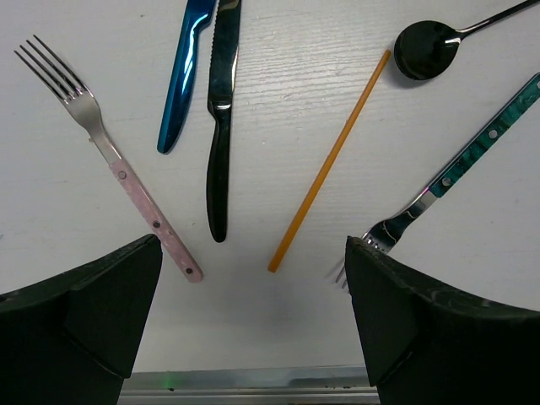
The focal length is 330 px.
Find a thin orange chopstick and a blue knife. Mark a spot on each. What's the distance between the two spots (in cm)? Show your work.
Thin orange chopstick: pixel (302, 211), depth ≈ 26.3 cm
Blue knife: pixel (197, 16), depth ≈ 23.9 cm
Gap in the image plane ≈ 16.3 cm
Depth gap = 26.3 − 23.9 = 2.4 cm
Total distance = √(gap in the image plane² + depth gap²) = √(16.3² + 2.4²) = 16.5 cm
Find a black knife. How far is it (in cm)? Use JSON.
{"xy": [224, 61], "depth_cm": 24.5}
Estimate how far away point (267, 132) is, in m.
0.255
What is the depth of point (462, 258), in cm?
26.3
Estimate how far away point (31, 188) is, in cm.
27.3
